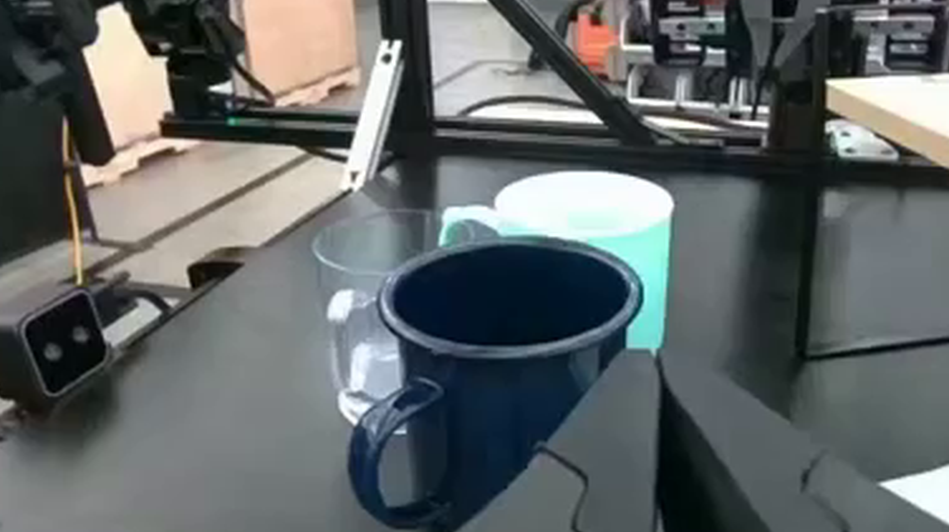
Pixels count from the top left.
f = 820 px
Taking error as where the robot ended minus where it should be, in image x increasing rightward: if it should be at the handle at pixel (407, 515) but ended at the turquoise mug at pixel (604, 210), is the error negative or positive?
positive
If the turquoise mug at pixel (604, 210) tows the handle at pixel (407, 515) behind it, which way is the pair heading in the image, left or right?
right
